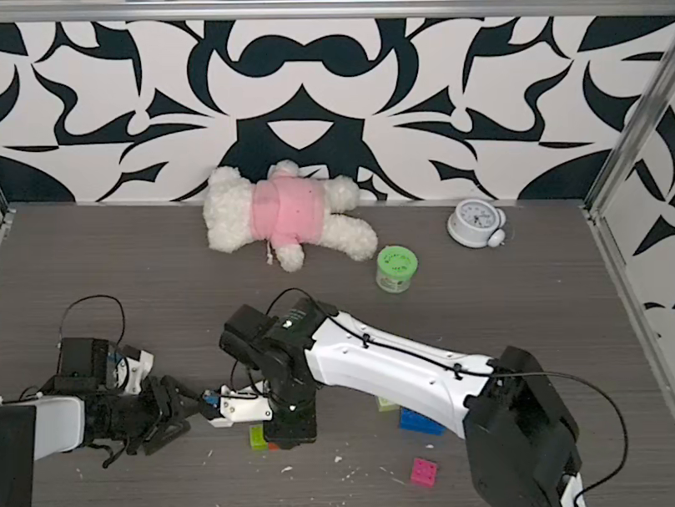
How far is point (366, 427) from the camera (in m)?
0.941
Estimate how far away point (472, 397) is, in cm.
53.3
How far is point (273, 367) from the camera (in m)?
0.668
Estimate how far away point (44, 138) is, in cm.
115.5
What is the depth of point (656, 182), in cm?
110.4
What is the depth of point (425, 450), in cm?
91.9
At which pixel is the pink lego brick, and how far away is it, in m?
(423, 472), 0.879 m
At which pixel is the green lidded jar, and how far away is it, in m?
(395, 265), 1.079 m
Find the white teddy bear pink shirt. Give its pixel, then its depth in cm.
(284, 210), 109.8 cm
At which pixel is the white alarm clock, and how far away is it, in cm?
(476, 223), 116.0 cm
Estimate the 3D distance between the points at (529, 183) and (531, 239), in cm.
12.2
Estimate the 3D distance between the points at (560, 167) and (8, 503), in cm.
111.3
